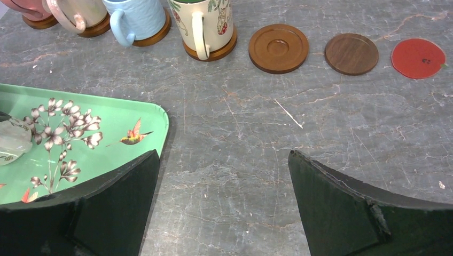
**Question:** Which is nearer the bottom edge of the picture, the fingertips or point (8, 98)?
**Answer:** The fingertips are nearer the bottom of the picture than point (8, 98).

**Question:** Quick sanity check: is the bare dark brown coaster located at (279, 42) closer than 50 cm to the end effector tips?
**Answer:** Yes.

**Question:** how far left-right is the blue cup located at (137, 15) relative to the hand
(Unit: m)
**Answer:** Probably 0.159 m left.

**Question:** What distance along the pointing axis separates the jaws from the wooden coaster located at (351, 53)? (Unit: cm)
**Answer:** Looks like 28.0 cm.

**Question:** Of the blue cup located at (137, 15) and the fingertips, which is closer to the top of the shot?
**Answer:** The blue cup located at (137, 15) is closer to the top edge than the fingertips.

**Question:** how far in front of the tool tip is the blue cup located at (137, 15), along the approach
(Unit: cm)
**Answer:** About 34.3 cm, forward only.

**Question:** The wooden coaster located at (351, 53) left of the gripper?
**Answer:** No.

